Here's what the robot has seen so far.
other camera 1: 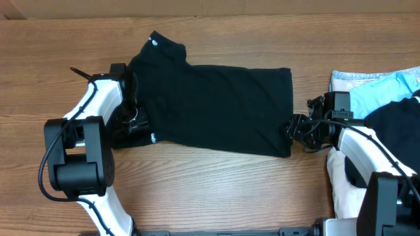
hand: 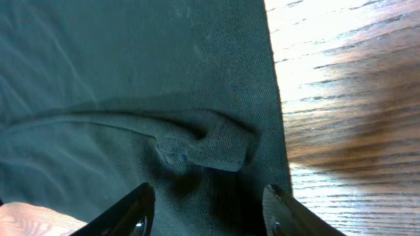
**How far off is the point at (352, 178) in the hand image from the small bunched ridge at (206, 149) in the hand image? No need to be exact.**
Approximately 7 centimeters

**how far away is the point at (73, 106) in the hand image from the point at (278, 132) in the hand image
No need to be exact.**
Approximately 19 centimeters

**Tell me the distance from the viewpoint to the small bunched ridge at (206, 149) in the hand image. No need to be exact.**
Approximately 12 centimeters

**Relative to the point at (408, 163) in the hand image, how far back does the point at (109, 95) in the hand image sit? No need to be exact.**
Approximately 9 centimeters

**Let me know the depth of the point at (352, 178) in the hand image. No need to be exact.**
Approximately 10 centimeters

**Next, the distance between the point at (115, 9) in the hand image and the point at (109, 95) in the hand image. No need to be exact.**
Approximately 7 centimeters

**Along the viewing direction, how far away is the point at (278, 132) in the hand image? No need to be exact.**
Approximately 11 centimeters

